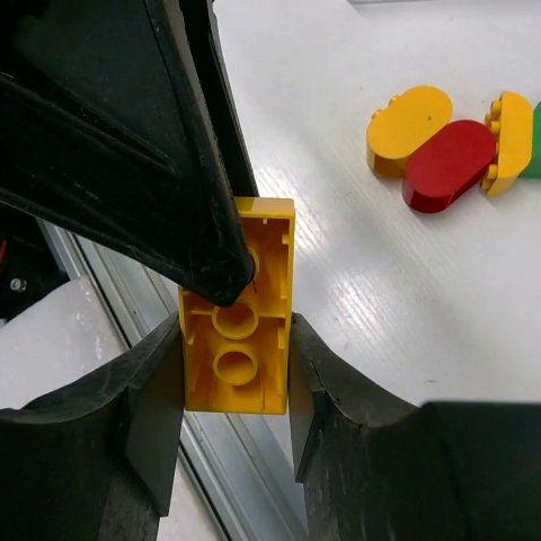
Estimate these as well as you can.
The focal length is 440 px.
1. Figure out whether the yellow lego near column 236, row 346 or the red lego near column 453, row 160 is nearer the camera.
I'd say the yellow lego.
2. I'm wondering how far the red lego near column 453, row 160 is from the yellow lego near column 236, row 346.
Just about 9.1 inches.
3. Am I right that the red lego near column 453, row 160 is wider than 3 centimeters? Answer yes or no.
Yes
